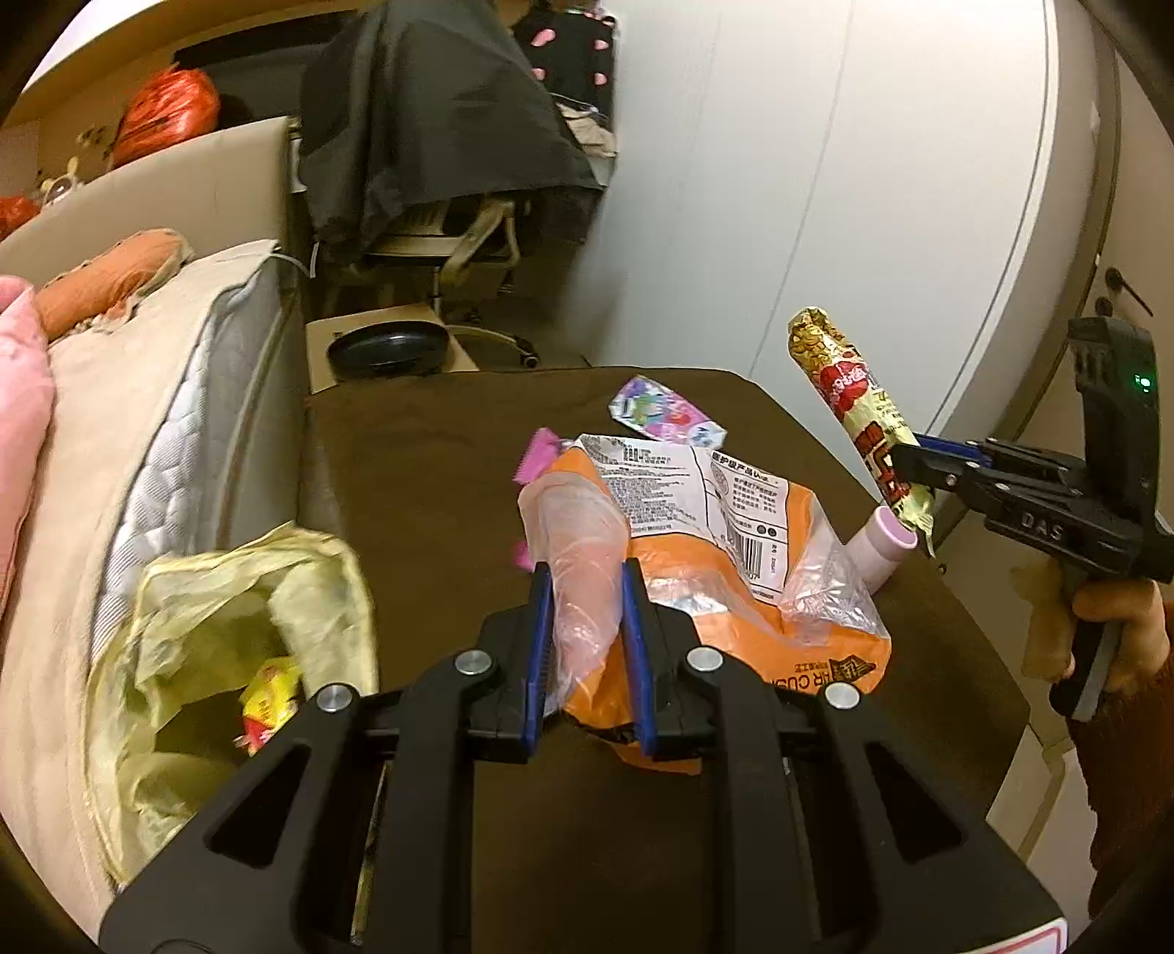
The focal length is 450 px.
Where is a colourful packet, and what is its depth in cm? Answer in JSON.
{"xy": [665, 418], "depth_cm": 43.3}
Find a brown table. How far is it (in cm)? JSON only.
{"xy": [412, 470], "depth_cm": 32.6}
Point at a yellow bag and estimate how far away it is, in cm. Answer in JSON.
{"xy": [219, 623], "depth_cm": 22.5}
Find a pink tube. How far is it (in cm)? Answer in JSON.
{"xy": [880, 543], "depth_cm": 30.9}
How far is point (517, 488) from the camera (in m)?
0.339
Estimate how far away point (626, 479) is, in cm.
15.7
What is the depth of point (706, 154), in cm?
80.8
